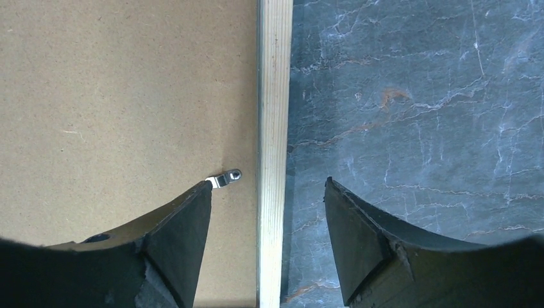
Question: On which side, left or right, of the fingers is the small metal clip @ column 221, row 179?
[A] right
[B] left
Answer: B

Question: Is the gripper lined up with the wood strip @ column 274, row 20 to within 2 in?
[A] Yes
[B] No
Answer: B

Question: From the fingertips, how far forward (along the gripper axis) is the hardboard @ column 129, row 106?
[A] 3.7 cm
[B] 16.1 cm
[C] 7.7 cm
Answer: A

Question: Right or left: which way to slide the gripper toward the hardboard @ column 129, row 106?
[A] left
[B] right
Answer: A

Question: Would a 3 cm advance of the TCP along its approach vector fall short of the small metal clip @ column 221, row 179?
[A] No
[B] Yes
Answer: A

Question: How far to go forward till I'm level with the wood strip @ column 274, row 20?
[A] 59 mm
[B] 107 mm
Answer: A

